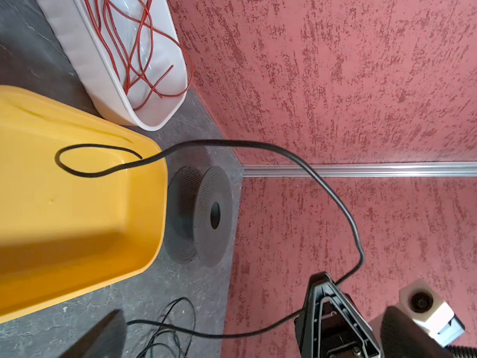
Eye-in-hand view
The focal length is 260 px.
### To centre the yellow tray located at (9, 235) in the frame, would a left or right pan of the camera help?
Left

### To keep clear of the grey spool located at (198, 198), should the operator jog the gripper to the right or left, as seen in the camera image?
Right

